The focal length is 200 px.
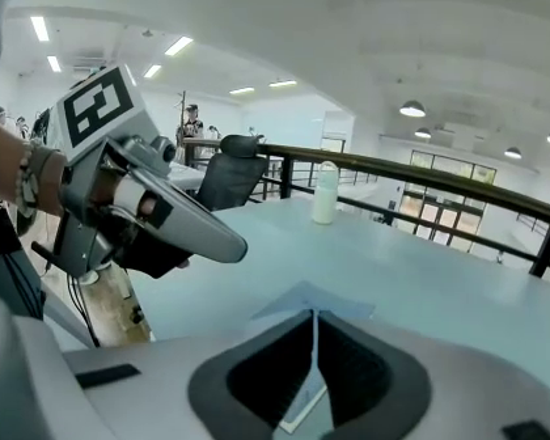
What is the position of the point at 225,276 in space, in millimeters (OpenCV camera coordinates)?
(-98, 111, 386)

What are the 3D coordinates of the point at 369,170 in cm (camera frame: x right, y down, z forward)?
(43.7, -23.2, 82.6)

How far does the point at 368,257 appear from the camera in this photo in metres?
0.480

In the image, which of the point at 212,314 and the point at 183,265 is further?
the point at 212,314

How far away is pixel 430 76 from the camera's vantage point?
118.98 inches

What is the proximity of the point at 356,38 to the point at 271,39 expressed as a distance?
87.26 inches

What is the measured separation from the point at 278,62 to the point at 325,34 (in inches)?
48.30

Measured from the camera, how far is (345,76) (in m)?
3.433

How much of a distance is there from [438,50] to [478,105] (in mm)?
2258

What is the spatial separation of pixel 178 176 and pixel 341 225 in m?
1.191

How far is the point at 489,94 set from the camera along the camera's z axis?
2.318 meters

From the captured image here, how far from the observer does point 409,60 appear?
2.894 meters

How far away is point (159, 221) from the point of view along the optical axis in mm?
143

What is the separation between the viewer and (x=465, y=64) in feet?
6.859

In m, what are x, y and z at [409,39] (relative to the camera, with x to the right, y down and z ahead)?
(2.359, -3.506, 2.330)

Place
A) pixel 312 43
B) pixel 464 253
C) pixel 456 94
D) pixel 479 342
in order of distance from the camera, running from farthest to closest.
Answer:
pixel 456 94 → pixel 312 43 → pixel 464 253 → pixel 479 342

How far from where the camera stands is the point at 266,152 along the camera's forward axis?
48.42 inches

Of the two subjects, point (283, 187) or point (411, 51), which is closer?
point (283, 187)

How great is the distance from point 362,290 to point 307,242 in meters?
0.220

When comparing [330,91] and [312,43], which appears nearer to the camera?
[312,43]

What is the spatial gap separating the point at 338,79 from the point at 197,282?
448.8 cm

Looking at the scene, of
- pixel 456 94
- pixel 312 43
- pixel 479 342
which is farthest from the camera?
pixel 456 94

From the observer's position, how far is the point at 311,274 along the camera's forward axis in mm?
409
